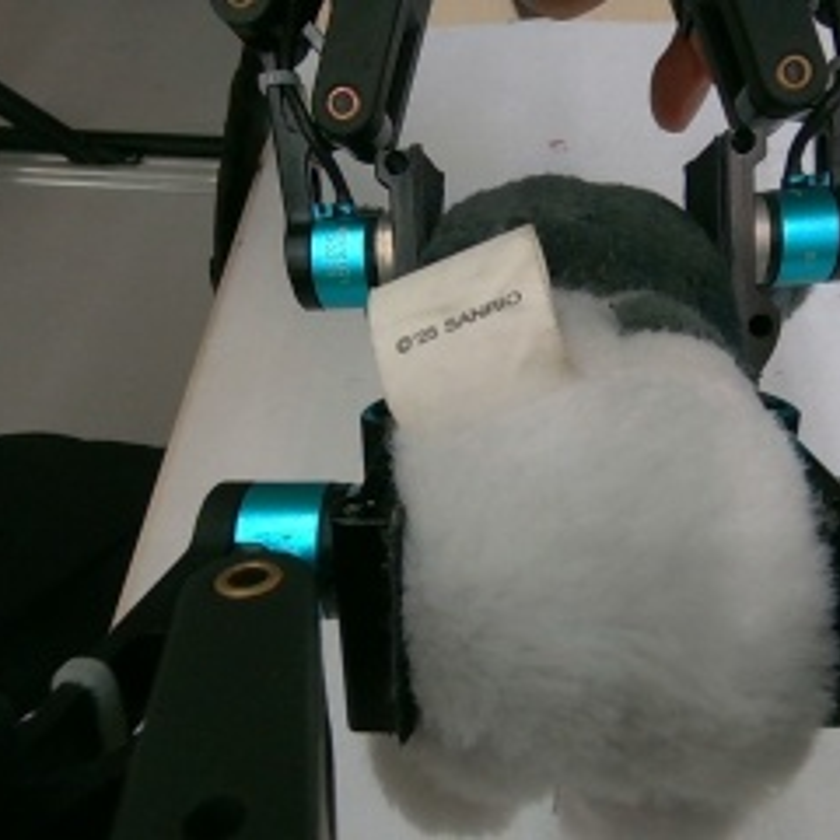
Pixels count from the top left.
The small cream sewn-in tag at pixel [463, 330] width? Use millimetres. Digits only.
16
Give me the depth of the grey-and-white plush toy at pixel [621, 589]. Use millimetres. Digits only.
62
